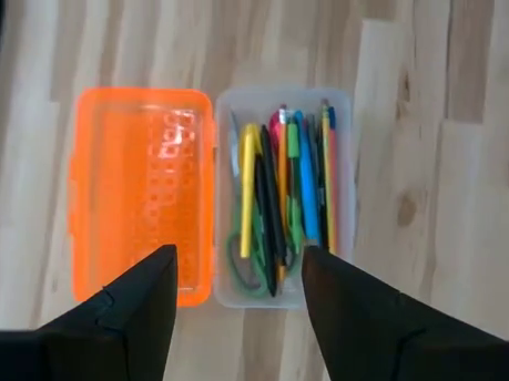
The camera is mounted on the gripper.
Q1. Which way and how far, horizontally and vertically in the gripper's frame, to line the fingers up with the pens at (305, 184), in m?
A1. In the tool frame, pointing the fingers straight at the pens at (305, 184) calls for a shift of 0.080m to the right and 0.049m down.

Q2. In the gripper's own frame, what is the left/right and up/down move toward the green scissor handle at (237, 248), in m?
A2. It's 0.014m to the right and 0.114m down in the gripper's frame.

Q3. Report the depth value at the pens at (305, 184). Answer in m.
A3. Estimated at 0.356m.

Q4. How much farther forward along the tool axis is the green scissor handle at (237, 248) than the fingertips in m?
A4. Roughly 0.233m ahead of the tips.

